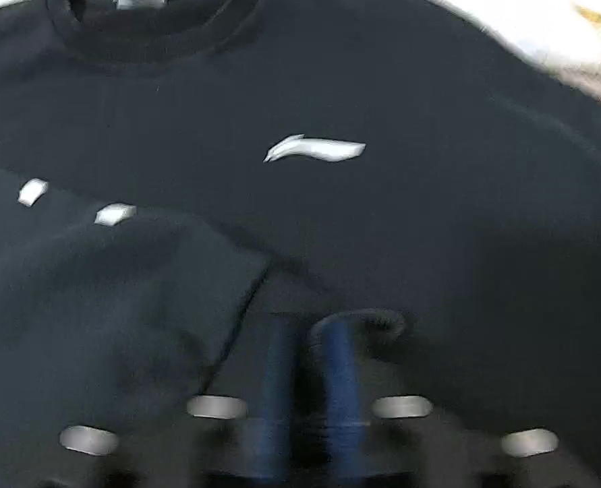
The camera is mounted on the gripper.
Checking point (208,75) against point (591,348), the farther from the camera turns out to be point (208,75).
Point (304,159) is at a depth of 18.7 centimeters.
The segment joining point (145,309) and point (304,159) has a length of 9.5 centimeters.
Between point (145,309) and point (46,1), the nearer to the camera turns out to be point (145,309).
